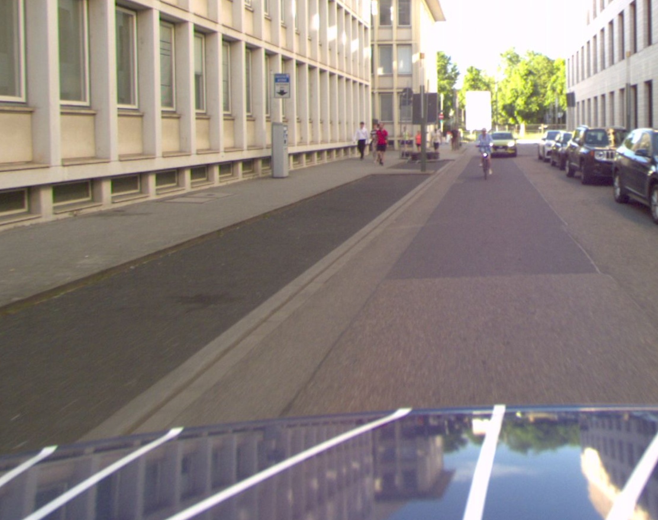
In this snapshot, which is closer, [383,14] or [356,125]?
[356,125]

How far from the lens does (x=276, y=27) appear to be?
17375 mm

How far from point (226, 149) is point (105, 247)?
711cm

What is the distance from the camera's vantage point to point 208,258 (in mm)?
8385

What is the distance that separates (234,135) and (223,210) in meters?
4.64

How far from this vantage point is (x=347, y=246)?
28.3ft

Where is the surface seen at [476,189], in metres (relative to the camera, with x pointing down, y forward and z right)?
(-1.87, 15.01, 4.10)

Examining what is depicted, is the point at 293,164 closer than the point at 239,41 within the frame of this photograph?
No

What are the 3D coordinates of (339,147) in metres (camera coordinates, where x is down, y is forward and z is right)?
(-4.85, 24.34, 0.46)

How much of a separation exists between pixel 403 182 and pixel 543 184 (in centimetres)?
464

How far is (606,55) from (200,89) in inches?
947

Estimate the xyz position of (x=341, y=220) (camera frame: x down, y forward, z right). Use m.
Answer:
(-0.74, 10.86, 0.28)

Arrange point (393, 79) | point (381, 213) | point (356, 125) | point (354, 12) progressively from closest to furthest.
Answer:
point (381, 213), point (354, 12), point (356, 125), point (393, 79)

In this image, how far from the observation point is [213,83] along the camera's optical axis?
46.8 feet

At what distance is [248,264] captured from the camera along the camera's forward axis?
7800 millimetres

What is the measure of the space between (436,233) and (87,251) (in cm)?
483

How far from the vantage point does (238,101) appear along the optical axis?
15.6 meters

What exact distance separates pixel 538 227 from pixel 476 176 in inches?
416

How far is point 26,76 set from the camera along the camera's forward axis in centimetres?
954

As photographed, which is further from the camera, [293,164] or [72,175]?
[293,164]

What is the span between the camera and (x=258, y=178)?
56.3 ft

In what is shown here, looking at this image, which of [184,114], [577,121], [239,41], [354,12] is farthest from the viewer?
[577,121]

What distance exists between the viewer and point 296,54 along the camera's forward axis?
19.2 metres
